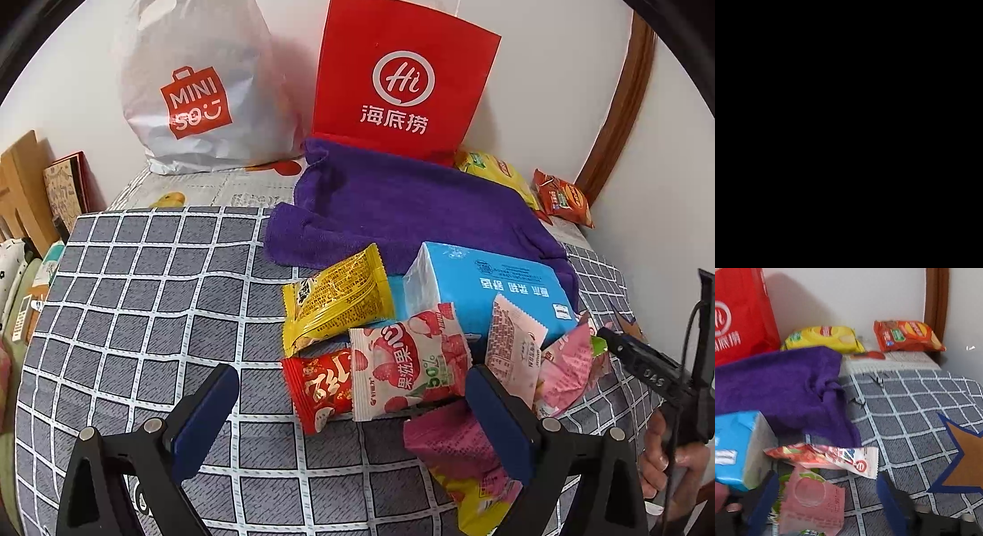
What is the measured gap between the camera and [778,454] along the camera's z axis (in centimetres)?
16.5

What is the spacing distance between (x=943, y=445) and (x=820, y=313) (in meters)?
0.433

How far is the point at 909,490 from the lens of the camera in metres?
0.153

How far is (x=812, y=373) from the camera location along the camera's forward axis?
12.30 inches

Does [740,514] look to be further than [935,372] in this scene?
No

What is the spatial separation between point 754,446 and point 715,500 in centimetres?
6.6

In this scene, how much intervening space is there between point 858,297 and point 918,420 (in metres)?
0.386

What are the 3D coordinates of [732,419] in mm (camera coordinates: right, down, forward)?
(-125, 14, 155)

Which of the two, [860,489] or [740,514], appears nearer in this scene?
[740,514]

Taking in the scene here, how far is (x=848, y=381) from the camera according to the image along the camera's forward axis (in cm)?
29.4

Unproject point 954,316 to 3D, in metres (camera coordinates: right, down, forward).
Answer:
(0.319, -0.267, 0.400)

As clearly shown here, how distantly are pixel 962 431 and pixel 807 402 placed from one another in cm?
23.7

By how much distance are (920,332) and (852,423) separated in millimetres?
358

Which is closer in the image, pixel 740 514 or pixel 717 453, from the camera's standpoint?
pixel 740 514

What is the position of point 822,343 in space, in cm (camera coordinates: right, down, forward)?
(-5.5, -13.3, 36.9)

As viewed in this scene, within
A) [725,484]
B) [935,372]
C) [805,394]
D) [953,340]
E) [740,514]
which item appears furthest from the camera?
[953,340]

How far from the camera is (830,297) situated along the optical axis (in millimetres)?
414

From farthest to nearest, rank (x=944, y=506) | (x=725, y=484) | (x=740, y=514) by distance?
(x=944, y=506), (x=725, y=484), (x=740, y=514)

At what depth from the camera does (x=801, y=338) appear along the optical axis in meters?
0.373

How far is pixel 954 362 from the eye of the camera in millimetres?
453

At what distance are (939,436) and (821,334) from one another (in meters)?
0.330

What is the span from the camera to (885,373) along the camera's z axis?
0.309 m

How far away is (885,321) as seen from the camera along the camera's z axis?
441 millimetres
